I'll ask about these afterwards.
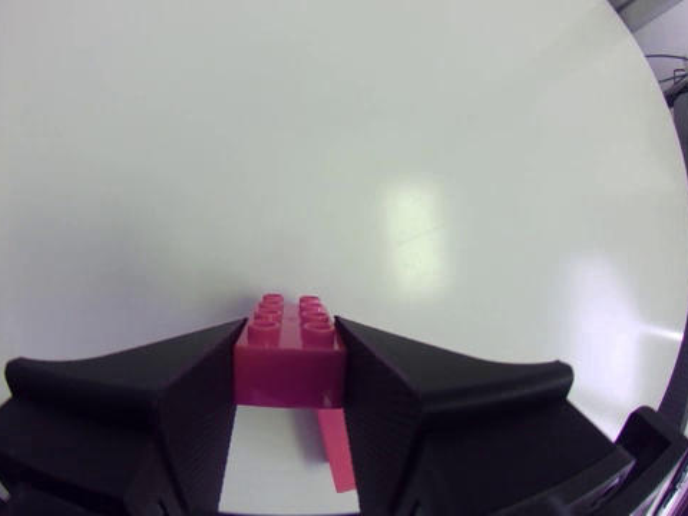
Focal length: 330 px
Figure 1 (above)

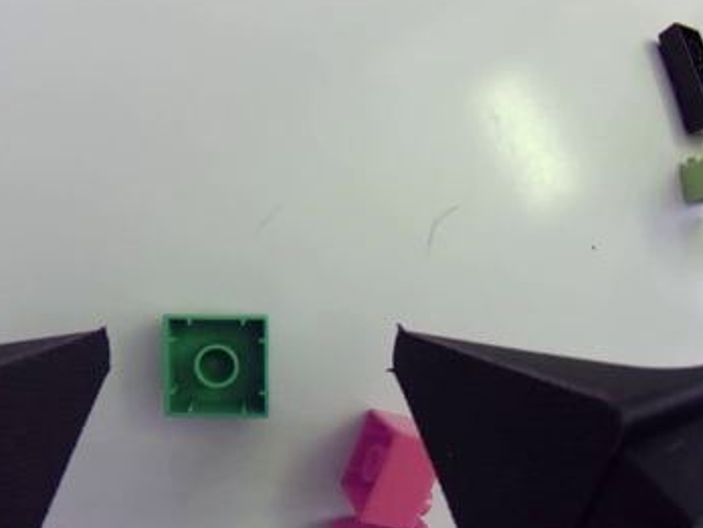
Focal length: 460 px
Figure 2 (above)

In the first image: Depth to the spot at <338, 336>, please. 10.1 centimeters
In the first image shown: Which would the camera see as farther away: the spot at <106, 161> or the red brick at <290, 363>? the spot at <106, 161>
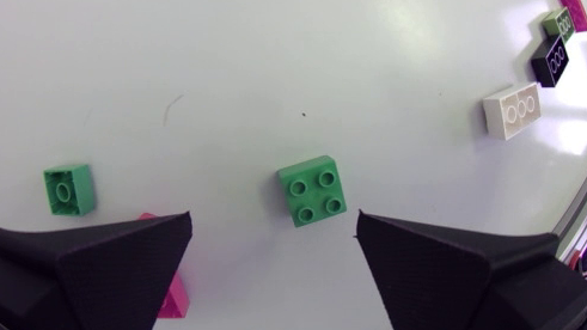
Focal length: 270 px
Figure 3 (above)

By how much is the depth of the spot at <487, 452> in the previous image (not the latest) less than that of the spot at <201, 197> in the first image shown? 7.9 centimeters
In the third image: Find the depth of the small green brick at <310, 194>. 14.9 centimeters
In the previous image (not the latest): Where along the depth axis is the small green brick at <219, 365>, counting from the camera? 13.3 centimeters
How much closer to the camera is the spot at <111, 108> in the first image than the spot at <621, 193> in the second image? 5.1 centimeters
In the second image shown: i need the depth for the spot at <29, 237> 13.7 centimeters
